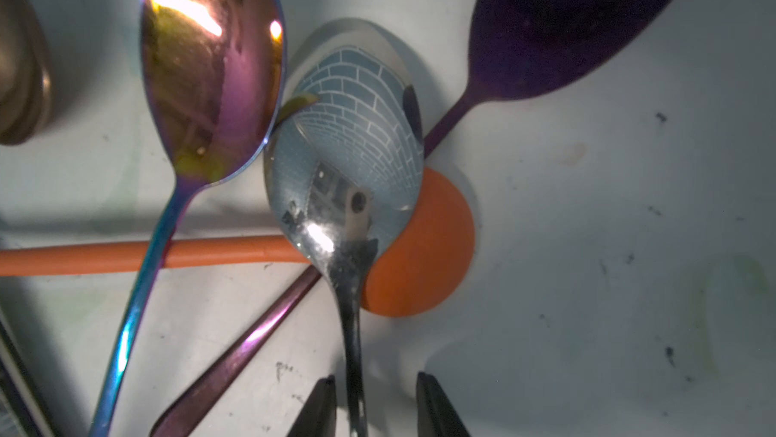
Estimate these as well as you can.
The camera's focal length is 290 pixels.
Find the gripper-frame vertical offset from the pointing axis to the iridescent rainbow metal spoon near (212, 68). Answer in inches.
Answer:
up by 3.4 in
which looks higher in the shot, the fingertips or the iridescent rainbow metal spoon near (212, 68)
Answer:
the iridescent rainbow metal spoon near (212, 68)
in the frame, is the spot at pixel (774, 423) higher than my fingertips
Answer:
no
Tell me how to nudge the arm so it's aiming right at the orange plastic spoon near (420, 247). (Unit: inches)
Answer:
right by 0.6 in and up by 1.7 in
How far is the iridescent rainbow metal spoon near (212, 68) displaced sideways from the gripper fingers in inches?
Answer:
left by 1.6 in
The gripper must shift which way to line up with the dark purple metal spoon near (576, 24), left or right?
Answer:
right
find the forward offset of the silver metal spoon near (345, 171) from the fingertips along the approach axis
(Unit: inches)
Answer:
approximately 0.5 in
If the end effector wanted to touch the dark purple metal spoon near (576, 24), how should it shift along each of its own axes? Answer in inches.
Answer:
right by 2.1 in, up by 3.8 in and forward by 1.0 in
